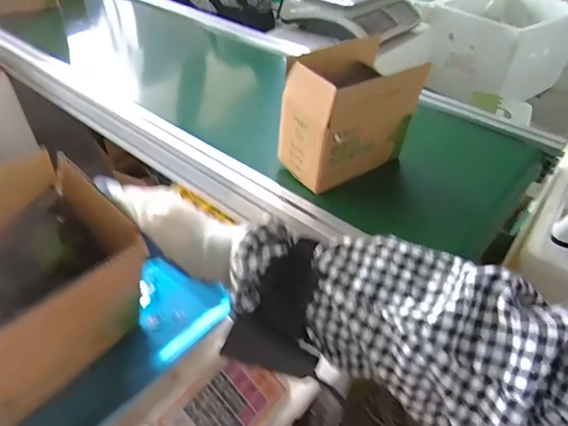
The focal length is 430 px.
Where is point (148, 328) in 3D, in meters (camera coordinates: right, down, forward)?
(-0.137, 0.118, 0.435)

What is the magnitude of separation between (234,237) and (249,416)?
0.751 feet

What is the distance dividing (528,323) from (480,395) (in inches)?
1.97

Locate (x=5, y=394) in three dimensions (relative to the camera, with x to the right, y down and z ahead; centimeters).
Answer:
(-19.6, 12.8, 30.2)

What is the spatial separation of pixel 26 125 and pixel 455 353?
50.65 inches

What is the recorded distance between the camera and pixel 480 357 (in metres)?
0.25

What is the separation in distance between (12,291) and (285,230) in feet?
0.70

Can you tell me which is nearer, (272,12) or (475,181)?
(475,181)

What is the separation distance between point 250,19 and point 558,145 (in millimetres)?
1139

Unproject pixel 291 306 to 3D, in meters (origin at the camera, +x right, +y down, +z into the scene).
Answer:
(0.006, 0.068, 0.309)

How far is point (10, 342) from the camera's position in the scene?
0.27 metres

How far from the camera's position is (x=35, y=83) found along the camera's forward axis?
1.05 metres

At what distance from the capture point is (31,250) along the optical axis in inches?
13.14

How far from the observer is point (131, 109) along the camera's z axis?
2.674 ft

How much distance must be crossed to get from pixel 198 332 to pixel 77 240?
5.86 inches

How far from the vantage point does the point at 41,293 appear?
1.109ft

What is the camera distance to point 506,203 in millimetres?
967

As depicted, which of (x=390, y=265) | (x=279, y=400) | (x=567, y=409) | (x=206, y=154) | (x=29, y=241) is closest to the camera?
(x=567, y=409)

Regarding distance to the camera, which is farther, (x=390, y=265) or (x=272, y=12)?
(x=272, y=12)

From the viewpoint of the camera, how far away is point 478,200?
1.00 meters

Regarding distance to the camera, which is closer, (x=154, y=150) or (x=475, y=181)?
(x=154, y=150)

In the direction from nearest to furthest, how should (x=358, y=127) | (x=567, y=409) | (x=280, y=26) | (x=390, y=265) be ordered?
(x=567, y=409)
(x=390, y=265)
(x=358, y=127)
(x=280, y=26)

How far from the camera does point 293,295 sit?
30.7cm
